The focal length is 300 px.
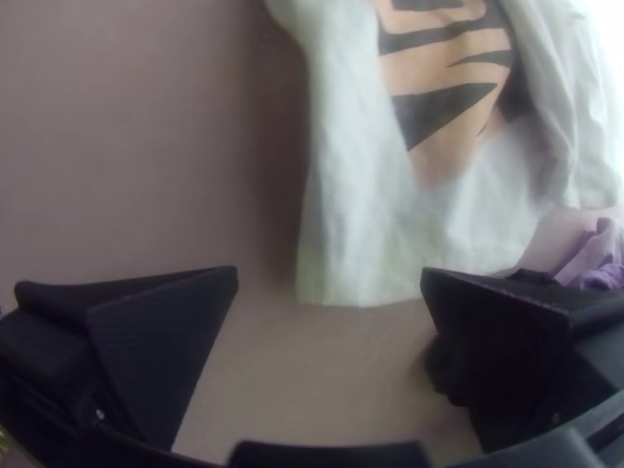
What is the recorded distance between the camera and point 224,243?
16.2 cm

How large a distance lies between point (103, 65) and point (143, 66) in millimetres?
31

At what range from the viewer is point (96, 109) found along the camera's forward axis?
133mm

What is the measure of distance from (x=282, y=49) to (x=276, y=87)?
24mm

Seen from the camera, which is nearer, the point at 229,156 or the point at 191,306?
the point at 191,306

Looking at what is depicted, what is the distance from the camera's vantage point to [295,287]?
0.569ft

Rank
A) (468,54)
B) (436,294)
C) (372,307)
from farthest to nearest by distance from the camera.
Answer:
(372,307) → (468,54) → (436,294)

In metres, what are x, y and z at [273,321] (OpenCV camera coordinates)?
(-0.024, 0.053, 0.176)

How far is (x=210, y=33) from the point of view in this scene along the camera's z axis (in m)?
0.136

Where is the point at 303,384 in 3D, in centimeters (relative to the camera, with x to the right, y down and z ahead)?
(-0.7, 10.5, 18.9)

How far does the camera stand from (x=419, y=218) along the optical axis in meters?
0.145

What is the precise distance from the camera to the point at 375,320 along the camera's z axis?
0.188 metres

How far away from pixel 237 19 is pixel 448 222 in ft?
0.551

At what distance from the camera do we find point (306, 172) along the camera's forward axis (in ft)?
0.532

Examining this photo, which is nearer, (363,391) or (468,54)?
(468,54)

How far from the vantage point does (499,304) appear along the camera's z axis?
60mm

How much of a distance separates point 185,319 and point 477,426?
8.8 centimetres

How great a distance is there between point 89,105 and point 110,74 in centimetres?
2.3

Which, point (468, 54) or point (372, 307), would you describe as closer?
point (468, 54)

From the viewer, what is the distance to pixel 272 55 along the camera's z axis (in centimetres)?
14.6

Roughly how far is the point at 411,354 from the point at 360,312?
0.060 metres

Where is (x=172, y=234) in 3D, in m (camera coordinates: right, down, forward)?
(-0.079, 0.002, 0.156)

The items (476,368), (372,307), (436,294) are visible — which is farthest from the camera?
(372,307)
